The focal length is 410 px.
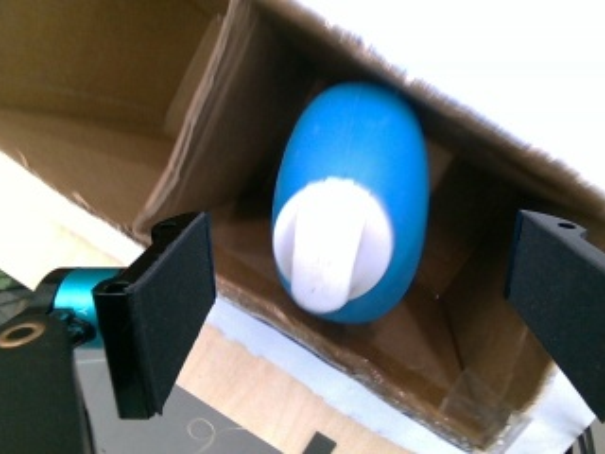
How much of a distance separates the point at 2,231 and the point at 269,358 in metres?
0.281

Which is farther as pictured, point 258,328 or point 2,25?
point 258,328

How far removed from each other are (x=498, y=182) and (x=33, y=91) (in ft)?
0.905

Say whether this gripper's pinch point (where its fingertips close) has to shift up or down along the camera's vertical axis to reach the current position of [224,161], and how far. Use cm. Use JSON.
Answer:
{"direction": "up", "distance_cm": 3.9}

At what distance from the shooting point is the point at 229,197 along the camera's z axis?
249 mm

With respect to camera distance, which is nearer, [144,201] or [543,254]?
[543,254]

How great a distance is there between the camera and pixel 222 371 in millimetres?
360

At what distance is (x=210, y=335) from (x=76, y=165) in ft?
0.683

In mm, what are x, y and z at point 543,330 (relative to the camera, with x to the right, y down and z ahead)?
(55, 24, 91)

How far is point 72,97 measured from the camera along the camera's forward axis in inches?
9.24

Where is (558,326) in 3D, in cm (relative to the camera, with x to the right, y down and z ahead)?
(5.5, 2.1, 8.4)

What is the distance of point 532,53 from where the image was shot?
0.257 m

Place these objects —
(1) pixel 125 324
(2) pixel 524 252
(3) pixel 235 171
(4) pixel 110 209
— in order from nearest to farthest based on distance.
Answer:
(1) pixel 125 324 < (2) pixel 524 252 < (4) pixel 110 209 < (3) pixel 235 171

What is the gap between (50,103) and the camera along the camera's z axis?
0.222 m

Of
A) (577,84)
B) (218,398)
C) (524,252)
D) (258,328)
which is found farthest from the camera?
(218,398)

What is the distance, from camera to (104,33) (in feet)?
0.756

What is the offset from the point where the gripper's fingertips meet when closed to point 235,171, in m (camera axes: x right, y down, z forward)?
(-0.053, -0.039, 0.119)

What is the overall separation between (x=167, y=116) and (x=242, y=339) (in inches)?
7.46

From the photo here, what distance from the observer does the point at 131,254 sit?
0.360 meters

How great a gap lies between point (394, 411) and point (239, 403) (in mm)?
135

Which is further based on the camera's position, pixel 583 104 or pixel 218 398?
pixel 218 398

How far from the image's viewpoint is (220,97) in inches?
6.18

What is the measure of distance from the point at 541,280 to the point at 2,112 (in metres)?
0.228

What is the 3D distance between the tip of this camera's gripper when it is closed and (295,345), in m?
0.238

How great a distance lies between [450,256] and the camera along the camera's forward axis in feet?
0.969

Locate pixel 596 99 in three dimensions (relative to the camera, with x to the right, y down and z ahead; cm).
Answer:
(19.0, -8.2, 25.3)

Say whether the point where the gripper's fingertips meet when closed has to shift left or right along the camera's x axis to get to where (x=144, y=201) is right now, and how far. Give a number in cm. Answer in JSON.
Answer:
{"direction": "left", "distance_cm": 8.7}
